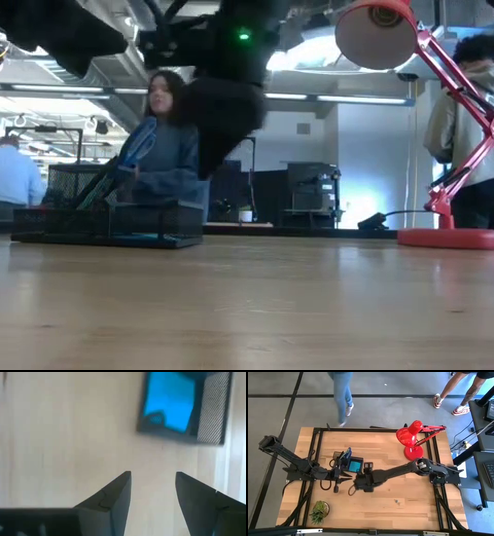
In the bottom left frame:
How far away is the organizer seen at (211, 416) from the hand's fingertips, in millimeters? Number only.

152

